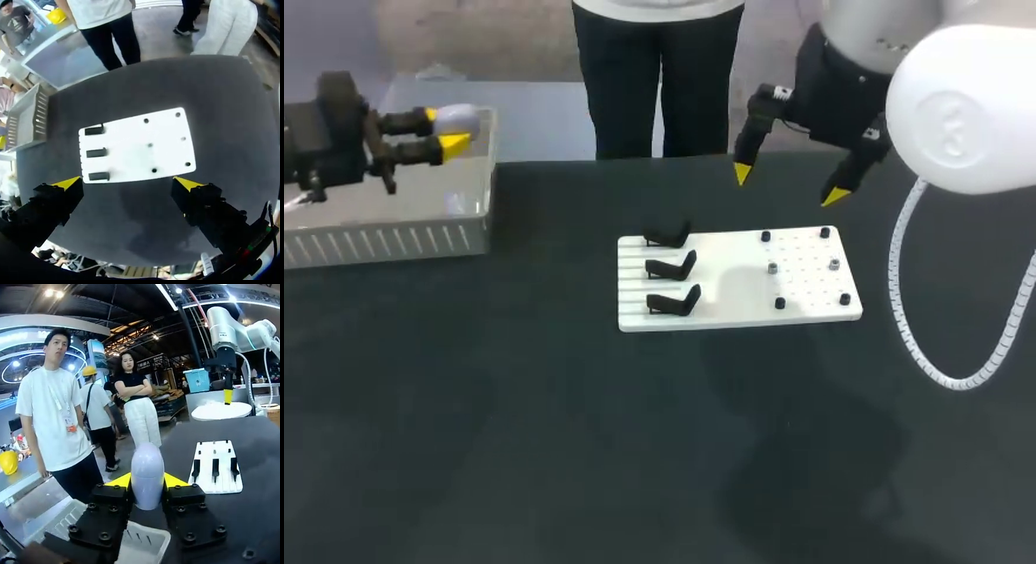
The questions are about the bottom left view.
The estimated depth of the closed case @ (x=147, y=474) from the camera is 0.08 m.
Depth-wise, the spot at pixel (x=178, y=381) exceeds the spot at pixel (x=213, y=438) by 5.56 m.
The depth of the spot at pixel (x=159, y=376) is 6.01 m.
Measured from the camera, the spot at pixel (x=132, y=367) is 1.36 m away.
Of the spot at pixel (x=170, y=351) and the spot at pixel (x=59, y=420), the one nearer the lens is the spot at pixel (x=59, y=420).
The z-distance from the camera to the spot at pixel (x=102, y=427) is 1.60 m.
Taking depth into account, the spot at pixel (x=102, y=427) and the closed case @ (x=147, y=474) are 1.59 m apart.
